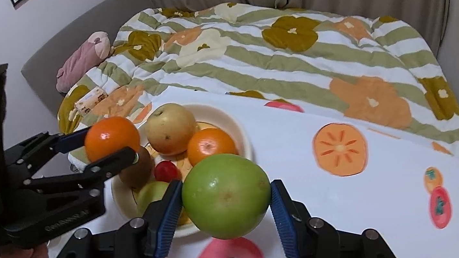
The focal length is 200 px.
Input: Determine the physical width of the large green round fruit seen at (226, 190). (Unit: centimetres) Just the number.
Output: 4.8
